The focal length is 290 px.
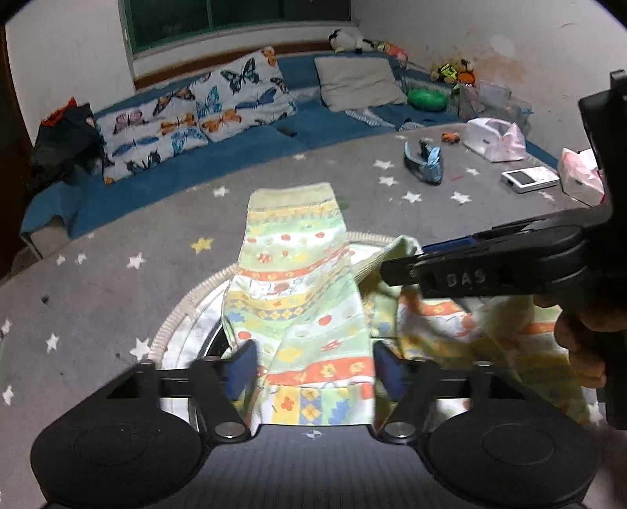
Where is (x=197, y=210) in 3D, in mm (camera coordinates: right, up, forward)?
(-153, 85, 350)

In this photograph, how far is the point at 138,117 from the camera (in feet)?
4.02

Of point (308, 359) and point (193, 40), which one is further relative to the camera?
point (193, 40)

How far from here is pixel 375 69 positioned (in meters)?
1.70

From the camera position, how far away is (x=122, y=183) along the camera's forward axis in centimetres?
114.7

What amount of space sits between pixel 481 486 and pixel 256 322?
189 mm

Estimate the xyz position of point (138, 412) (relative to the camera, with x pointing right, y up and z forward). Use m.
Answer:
(-0.045, -0.035, 0.058)

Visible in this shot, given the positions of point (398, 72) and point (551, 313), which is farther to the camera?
point (398, 72)

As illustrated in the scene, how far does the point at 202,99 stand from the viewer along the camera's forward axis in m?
1.36

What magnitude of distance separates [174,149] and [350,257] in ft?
4.65

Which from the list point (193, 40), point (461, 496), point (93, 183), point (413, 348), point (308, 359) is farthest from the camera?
point (193, 40)

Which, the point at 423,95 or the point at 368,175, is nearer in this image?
the point at 368,175

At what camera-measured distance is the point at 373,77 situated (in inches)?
66.96

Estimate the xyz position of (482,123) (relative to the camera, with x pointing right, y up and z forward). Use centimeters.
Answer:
(30.7, 27.9, 41.9)

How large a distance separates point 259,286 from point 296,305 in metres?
0.04

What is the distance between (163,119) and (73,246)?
1358mm

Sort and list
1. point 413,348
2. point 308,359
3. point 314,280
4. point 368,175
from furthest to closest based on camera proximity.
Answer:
1. point 368,175
2. point 314,280
3. point 413,348
4. point 308,359

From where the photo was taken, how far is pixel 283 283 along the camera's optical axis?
255 mm

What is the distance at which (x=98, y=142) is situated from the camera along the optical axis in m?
1.14

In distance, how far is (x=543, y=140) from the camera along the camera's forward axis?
1279 millimetres

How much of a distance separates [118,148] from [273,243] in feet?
5.02

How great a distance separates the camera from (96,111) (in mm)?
1192

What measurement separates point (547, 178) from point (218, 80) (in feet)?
5.51
